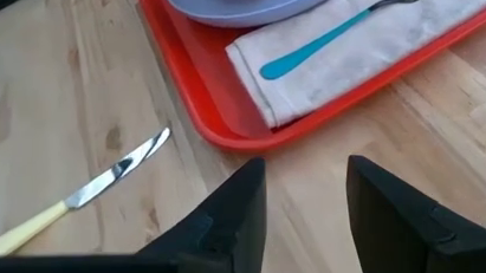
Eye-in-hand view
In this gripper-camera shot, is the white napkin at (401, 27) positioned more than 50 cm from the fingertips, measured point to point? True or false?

false

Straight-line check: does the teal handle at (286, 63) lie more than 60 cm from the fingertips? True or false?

false

